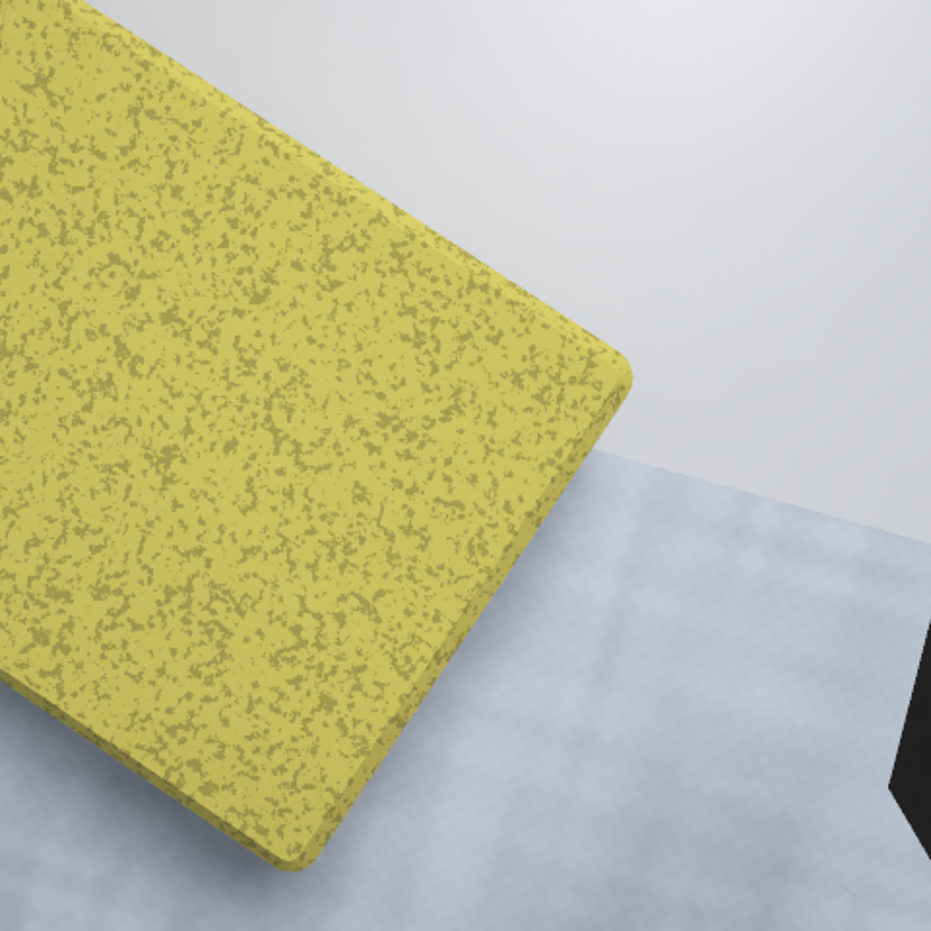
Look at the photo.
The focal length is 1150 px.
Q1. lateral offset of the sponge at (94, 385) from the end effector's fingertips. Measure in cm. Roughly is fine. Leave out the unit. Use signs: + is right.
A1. -3

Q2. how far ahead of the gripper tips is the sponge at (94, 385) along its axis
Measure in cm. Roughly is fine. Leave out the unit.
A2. 4

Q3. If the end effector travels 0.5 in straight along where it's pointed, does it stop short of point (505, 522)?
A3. Yes

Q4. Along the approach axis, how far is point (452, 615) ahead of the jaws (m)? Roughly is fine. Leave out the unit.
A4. 0.03

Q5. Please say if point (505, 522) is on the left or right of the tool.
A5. right

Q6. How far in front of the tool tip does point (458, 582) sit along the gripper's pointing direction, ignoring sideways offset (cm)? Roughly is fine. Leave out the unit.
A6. 3

